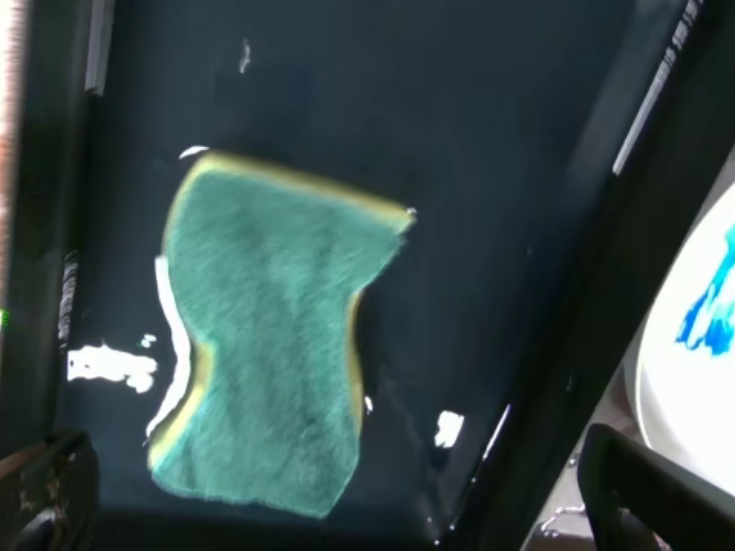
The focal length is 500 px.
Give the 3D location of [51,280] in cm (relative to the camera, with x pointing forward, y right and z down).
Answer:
(14.8, -9.8, 0.2)

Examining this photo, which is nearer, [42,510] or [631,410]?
[42,510]

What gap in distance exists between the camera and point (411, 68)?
0.513 feet

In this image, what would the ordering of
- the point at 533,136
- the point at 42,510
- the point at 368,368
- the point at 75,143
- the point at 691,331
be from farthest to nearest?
the point at 691,331 → the point at 368,368 → the point at 533,136 → the point at 75,143 → the point at 42,510

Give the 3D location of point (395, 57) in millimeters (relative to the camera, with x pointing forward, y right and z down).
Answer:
(154, 9, -68)

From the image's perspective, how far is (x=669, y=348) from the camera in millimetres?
217

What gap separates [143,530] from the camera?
0.193 metres

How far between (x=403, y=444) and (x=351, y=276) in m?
0.095

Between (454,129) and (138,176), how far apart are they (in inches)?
4.05

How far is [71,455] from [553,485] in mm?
158

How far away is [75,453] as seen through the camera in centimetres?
8.6

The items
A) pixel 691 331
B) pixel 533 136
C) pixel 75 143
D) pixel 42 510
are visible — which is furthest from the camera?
pixel 691 331

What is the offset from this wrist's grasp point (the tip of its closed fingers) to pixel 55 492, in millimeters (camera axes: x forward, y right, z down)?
(-15, -46, 2)

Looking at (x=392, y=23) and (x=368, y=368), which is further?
(x=368, y=368)

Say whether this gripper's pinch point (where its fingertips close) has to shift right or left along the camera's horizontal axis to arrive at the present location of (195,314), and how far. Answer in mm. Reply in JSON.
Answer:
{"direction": "left", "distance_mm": 44}

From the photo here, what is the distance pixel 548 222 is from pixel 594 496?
0.363ft

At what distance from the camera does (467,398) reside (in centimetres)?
20.4

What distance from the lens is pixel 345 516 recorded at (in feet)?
0.714

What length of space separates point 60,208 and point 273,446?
0.099m

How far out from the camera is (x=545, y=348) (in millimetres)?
194

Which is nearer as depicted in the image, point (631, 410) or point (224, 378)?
point (224, 378)

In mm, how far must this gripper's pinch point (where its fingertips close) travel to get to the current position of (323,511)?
97

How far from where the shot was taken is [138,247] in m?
0.161

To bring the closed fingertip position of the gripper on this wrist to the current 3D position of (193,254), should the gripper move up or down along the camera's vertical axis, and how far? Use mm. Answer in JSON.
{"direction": "up", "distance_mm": 40}

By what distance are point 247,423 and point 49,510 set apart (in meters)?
0.081

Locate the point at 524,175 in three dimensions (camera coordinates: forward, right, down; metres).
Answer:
(0.175, 0.054, -0.035)

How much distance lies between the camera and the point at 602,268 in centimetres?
17.6
